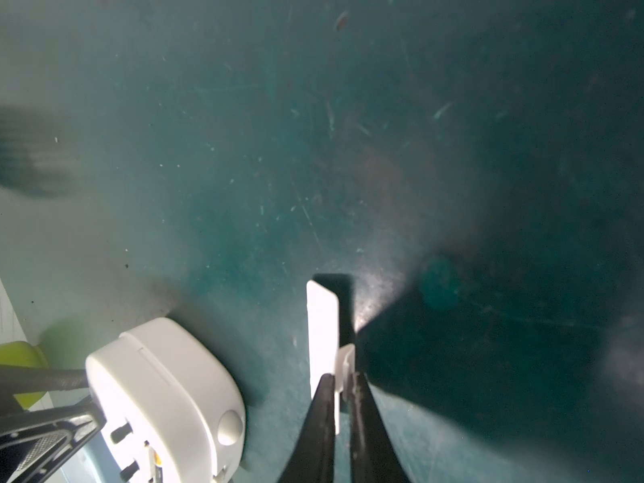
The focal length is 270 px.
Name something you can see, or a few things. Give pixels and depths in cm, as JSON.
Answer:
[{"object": "white battery cover", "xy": [322, 326], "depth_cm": 10.4}, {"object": "alarm", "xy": [168, 397], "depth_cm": 13.4}]

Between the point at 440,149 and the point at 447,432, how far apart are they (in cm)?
8.5

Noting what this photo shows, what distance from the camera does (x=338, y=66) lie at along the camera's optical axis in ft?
0.26

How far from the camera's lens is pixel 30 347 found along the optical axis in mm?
446

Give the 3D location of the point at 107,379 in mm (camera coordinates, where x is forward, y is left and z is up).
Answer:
(139, 105, -64)

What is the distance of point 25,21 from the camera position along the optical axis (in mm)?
185

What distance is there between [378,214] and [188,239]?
0.11 metres

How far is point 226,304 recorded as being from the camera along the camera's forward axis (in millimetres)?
141

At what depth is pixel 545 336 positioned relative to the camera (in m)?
0.07

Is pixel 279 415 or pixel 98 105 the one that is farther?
pixel 98 105

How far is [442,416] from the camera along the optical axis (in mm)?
88

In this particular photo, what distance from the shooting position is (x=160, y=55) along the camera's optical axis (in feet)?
0.40

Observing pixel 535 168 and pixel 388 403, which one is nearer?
pixel 535 168

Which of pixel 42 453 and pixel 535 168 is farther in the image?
pixel 42 453

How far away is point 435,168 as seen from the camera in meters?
0.07

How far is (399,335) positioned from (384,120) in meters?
0.06

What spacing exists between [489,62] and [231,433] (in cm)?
17.4

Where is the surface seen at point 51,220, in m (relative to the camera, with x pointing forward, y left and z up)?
(0.261, 0.249, 0.018)
